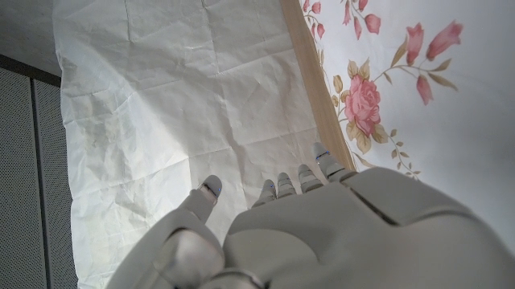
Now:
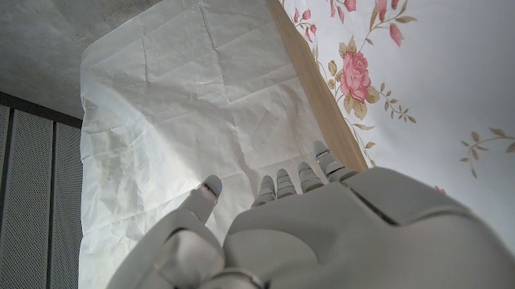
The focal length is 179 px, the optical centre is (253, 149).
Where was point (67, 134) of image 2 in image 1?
[48, 93]
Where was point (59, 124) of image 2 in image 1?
[36, 82]
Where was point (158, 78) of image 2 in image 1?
[142, 38]
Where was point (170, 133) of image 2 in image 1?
[156, 102]
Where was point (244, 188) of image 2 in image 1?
[230, 162]
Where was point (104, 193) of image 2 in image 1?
[90, 160]
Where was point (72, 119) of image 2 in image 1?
[50, 76]
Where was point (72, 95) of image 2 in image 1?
[48, 50]
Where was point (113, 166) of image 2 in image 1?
[97, 133]
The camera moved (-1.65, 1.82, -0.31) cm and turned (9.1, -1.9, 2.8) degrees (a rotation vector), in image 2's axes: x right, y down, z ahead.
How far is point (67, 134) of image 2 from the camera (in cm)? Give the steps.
Match in image 1: (48, 93)
Lens distortion: small
Without the rotation = (48, 93) rotated by (-9.1, 1.9, -2.8) degrees = (65, 134)
Disparity in x = 65 - 67 = -2 px, too small to triangulate
Depth ~ 131.6 cm
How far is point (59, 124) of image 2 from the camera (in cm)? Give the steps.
Match in image 1: (36, 82)
Lens distortion: small, but non-square pixels can throw off triangulation
Depth ~ 128.3 cm
